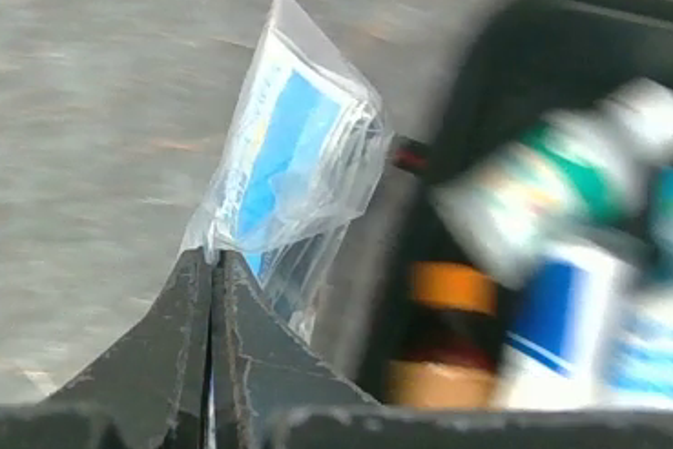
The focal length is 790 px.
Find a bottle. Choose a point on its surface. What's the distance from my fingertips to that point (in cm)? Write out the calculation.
Where the fingertips would meet: at (211, 265), depth ≈ 15.0 cm
Bottle: at (564, 181), depth ≈ 30.6 cm
Ahead = object depth - fingertip depth = 30.6 - 15.0 = 15.6 cm
Right of the fingertips ≈ 13.6 cm
Down from the fingertips ≈ -1.5 cm
Distance = √(ahead² + right² + down²) = √(15.6² + 13.6² + (-1.5)²) = 20.8 cm
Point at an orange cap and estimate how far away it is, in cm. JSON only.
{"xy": [453, 287], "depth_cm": 31.3}
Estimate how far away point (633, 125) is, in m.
0.316
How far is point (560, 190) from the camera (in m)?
0.306
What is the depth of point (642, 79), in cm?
32.8
